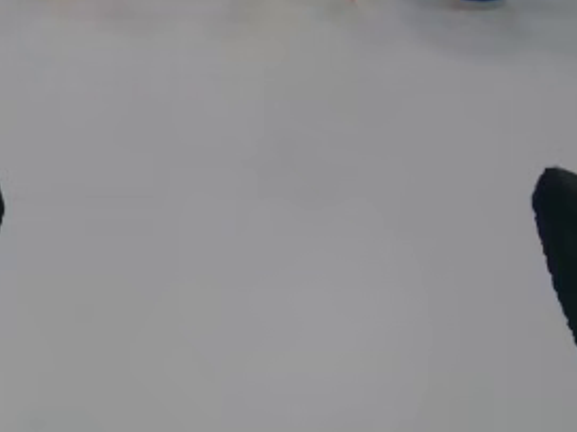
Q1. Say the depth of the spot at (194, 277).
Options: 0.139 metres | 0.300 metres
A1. 0.300 metres

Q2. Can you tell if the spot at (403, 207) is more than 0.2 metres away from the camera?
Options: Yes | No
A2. Yes

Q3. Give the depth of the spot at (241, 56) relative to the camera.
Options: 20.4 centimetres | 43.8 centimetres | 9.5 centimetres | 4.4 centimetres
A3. 43.8 centimetres

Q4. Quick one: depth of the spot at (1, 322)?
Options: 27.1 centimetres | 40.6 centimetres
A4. 27.1 centimetres

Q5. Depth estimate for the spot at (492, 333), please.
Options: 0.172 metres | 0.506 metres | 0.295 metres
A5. 0.295 metres

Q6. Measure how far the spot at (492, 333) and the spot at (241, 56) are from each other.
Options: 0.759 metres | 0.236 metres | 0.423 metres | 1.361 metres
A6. 0.236 metres

